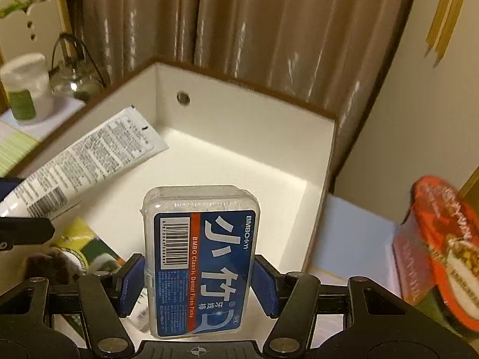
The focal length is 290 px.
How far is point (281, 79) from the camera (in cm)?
114.9
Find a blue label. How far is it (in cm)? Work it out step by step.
Pixel: (201, 256)
Opposite edges: (155, 274), (249, 272)
Apparent size = sqrt((249 - 155)^2 + (274 - 272)^2) = 94 px
Physical size: about 4.2 cm
Depth = focal length * physical size / apparent size = 290 * 4.2 / 94 = 13.0 cm
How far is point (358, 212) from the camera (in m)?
0.348
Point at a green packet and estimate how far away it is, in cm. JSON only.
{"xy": [89, 249], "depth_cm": 28.7}
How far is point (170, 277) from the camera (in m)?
0.121
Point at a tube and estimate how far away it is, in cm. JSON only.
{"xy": [89, 165], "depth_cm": 17.4}
